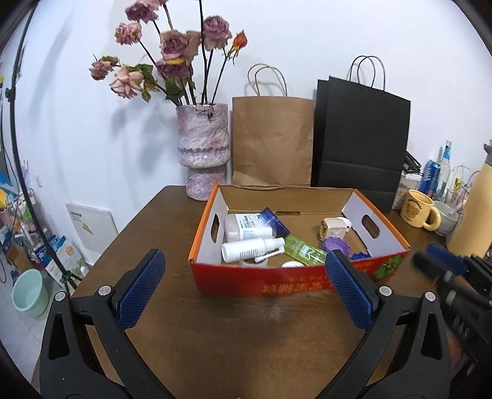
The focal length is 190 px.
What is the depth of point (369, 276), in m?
0.221
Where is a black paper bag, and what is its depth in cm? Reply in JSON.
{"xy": [363, 141], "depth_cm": 37.1}
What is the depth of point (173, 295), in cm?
22.7
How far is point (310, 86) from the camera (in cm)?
42.2
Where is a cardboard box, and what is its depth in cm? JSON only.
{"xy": [301, 208], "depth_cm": 42.4}
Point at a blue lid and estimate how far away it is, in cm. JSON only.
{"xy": [280, 230], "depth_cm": 31.2}
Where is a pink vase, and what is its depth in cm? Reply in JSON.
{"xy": [204, 140], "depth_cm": 39.3}
